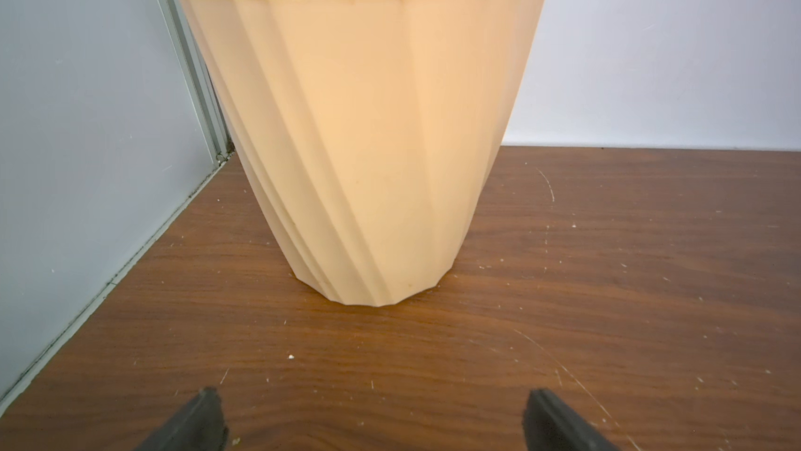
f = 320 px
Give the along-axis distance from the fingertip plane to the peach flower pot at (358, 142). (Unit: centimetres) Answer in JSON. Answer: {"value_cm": 8.2}
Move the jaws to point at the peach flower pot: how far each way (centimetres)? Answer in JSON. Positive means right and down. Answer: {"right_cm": -0.6, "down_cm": -4.8}
